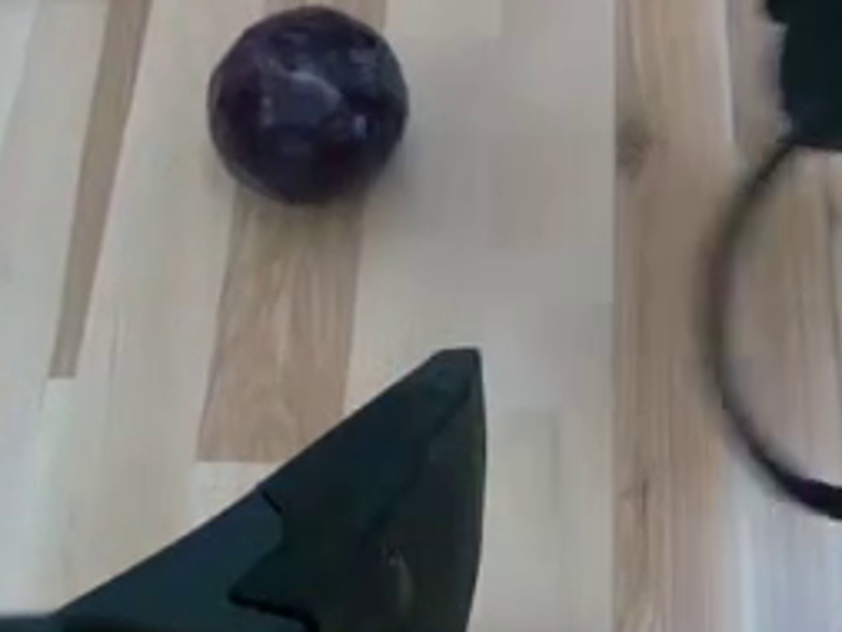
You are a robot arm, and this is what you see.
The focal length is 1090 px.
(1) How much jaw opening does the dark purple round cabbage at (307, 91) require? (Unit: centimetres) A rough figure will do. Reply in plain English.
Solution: The dark purple round cabbage at (307, 91) measures 6cm across.
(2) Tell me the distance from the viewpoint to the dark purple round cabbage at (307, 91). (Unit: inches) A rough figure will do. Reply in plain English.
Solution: The dark purple round cabbage at (307, 91) has a depth from the camera of 13in.
